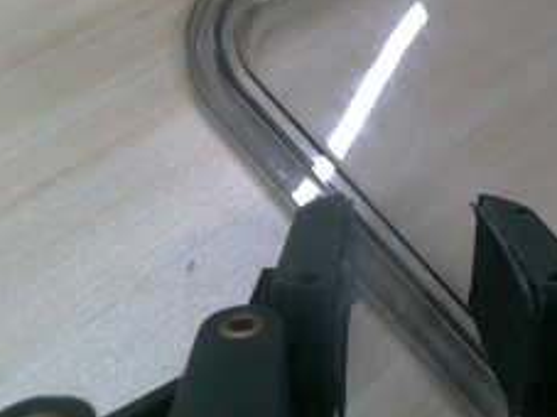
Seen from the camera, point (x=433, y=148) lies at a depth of 13.0 cm.
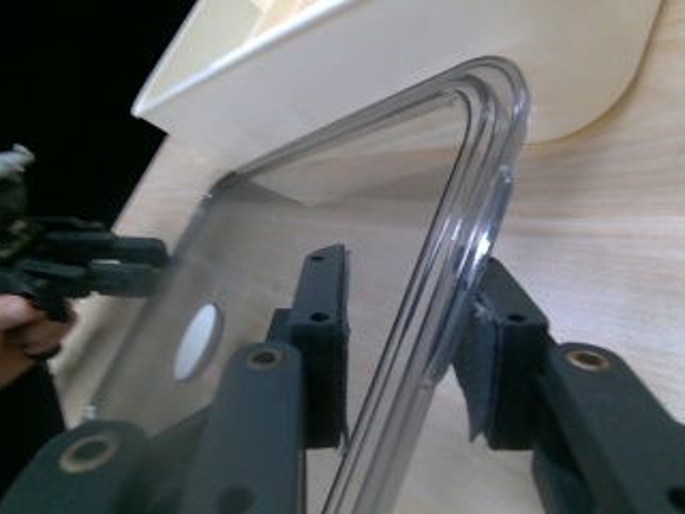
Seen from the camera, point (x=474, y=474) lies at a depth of 11.9 cm.
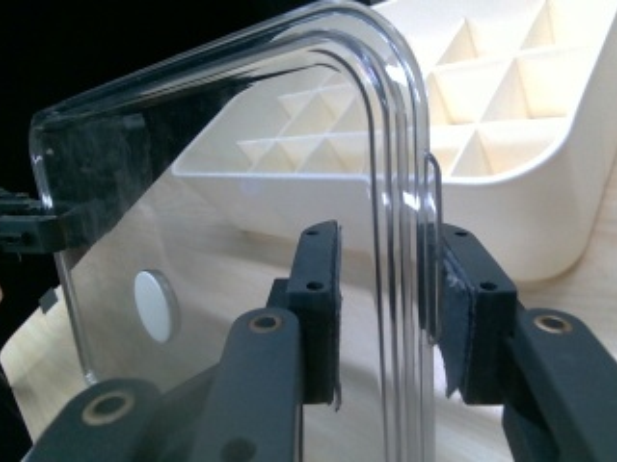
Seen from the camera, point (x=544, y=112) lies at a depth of 24.8 cm.
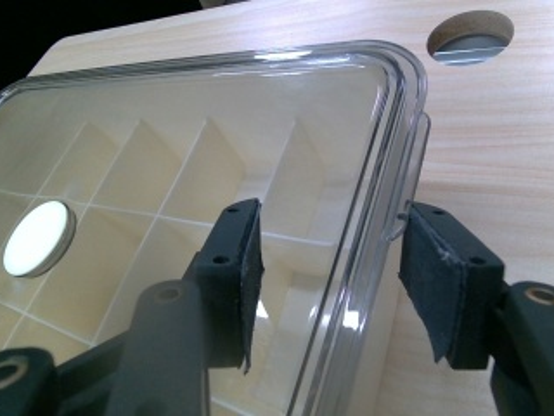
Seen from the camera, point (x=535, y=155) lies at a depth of 17.3 cm.
